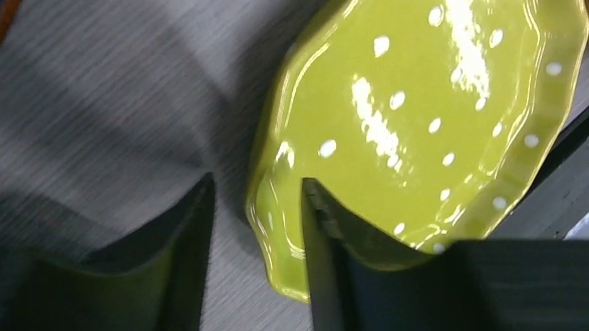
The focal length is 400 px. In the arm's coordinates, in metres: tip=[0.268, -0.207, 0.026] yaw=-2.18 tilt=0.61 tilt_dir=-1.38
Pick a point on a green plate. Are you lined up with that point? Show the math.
Green plate: at (422, 94)
Going straight down, the gripper lands at: (260, 180)
Gap right in the image ≈ 0.084 m
Gap up in the image ≈ 0.019 m
Image right, in the arm's axes = (cos(yaw), sin(yaw)) = (cos(-2.18), sin(-2.18)) = (-0.572, -0.820)
Image up, in the arm's axes = (-sin(yaw), cos(yaw)) = (0.820, -0.572)
Move = gap right × image right + gap up × image up = 0.084 × (-0.572, -0.820) + 0.019 × (0.820, -0.572) = (-0.032, -0.080) m
New position = tip + move = (0.268, -0.207) + (-0.032, -0.080) = (0.236, -0.287) m
Distance to move = √((-0.032)² + (-0.080)²) = 0.086 m
Lined up (within 0.02 m)? 0.086 ≥ 0.02, so no
